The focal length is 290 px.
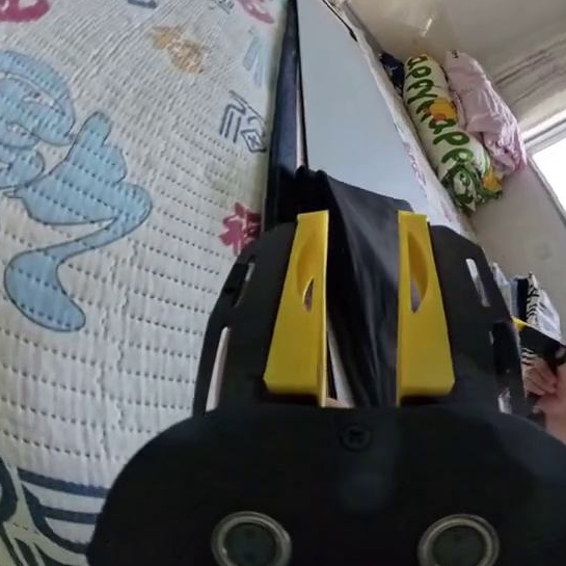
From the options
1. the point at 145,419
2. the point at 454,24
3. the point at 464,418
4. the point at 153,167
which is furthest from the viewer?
the point at 454,24

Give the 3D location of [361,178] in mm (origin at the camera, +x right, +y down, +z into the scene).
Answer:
(130, -176, 458)

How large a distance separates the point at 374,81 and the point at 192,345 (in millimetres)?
1228

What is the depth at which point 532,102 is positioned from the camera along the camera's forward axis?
1354 mm

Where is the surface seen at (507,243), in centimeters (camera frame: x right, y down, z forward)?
(147.5, -19.5, 154.4)

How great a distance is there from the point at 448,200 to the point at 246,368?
5.366ft

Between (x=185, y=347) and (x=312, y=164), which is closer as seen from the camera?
(x=185, y=347)

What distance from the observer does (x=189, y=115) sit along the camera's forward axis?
0.246 metres

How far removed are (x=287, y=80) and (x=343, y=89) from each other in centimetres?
26.6

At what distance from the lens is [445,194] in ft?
4.429

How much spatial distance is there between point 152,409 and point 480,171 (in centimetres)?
186.8

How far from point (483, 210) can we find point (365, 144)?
67.59 inches

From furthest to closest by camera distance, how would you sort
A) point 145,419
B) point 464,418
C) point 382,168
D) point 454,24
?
point 454,24, point 382,168, point 145,419, point 464,418

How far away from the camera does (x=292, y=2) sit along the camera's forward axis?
632 millimetres

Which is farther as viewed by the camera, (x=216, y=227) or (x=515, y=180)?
(x=515, y=180)

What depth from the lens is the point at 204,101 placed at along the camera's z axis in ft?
0.857

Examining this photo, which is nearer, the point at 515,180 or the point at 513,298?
the point at 513,298

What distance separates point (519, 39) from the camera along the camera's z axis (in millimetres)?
1423

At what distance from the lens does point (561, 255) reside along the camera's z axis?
1.253 metres

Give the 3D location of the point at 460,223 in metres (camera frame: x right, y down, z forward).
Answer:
(0.973, -0.296, 1.382)

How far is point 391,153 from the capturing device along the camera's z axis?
671 millimetres

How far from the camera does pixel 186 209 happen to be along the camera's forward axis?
22.5 cm

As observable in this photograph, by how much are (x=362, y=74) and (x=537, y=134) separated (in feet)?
6.357
